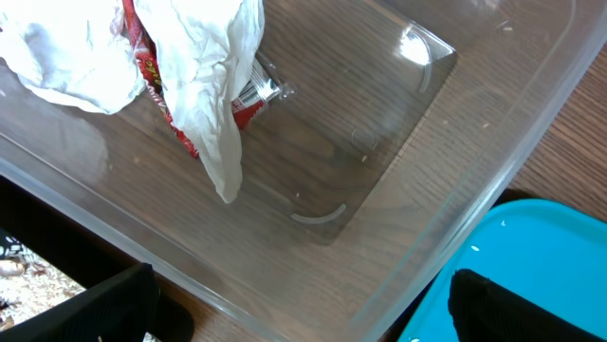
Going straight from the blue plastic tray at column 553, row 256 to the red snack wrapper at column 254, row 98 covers 23.5 cm.
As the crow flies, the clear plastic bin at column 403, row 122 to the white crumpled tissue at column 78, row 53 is 21.5 cm.
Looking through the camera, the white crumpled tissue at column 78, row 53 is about 19.3 cm away.
